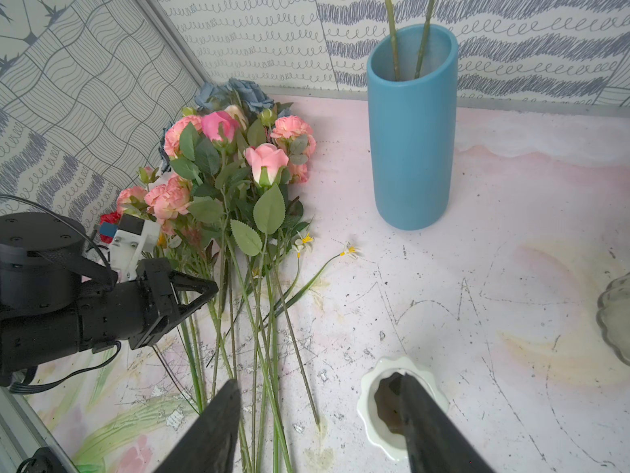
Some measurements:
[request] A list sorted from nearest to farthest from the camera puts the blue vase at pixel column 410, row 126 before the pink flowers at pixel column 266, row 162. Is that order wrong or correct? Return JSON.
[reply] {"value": "correct"}
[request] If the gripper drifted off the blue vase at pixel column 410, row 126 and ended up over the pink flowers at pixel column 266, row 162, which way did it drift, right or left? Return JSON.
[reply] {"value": "left"}
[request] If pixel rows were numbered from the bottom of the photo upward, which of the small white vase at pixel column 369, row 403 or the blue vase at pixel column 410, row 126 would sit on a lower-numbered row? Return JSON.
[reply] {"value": "the small white vase"}
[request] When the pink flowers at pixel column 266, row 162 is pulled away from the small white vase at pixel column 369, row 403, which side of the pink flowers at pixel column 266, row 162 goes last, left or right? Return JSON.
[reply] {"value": "right"}
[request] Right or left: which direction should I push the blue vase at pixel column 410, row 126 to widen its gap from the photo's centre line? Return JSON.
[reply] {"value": "right"}
